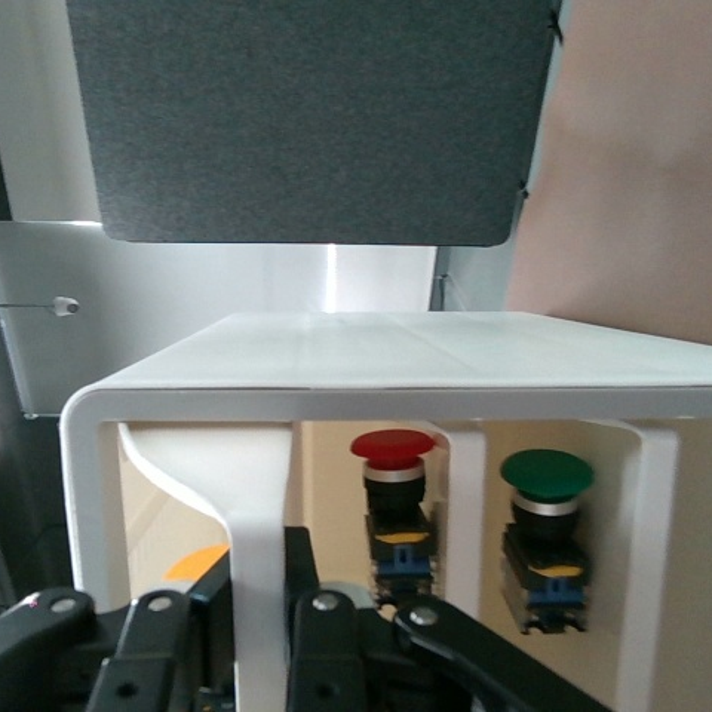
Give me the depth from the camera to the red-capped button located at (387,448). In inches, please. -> The red-capped button located at (387,448) sits about 10.1 inches away.
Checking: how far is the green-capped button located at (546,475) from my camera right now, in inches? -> The camera is 9.9 inches from the green-capped button located at (546,475).
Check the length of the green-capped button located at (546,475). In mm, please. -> Estimated 37 millimeters.
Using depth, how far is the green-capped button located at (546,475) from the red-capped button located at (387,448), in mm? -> Close to 70 millimeters.
